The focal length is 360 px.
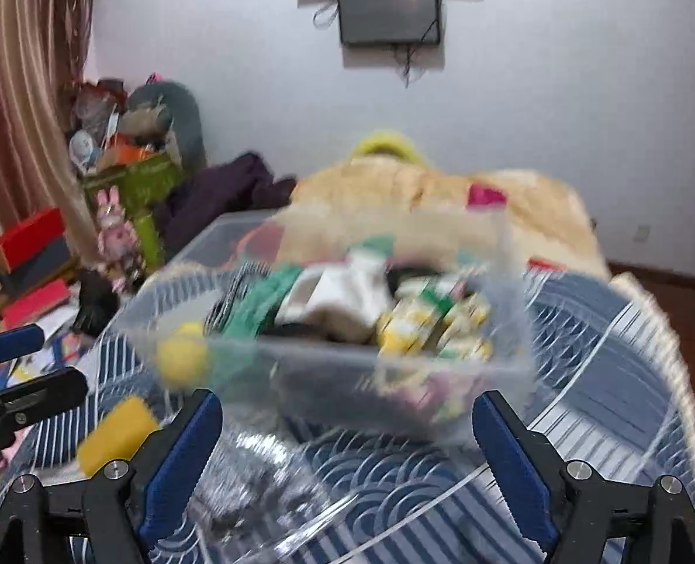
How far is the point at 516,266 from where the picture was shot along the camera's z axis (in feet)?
0.609

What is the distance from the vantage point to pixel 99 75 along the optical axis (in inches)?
60.08

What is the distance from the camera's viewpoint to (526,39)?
1064 millimetres

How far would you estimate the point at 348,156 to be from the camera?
5.093 ft

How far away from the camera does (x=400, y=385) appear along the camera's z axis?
154 millimetres

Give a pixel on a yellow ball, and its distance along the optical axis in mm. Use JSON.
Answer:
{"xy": [183, 357], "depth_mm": 195}

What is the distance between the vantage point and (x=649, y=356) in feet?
0.600

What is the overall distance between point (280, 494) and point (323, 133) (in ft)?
5.121

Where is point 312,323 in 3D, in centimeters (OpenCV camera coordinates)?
(-1.8, 2.1, 18.5)

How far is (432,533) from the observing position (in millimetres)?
140

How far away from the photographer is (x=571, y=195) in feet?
2.331

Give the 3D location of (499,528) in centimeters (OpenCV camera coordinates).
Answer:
(7.5, 11.9, 13.5)

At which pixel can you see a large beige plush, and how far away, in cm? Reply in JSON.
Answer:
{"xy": [414, 197], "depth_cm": 72.3}

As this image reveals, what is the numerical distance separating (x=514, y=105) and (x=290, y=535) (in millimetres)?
1552

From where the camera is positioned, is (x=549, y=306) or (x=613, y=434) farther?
(x=549, y=306)

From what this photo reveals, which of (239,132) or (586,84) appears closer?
(586,84)

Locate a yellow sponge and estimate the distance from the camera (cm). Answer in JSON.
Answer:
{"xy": [119, 433], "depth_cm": 18.4}

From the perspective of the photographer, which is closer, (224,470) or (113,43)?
(224,470)

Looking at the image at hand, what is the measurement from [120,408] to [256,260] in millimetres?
188

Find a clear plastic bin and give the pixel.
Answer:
[414, 378]

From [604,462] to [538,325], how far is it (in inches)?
4.66
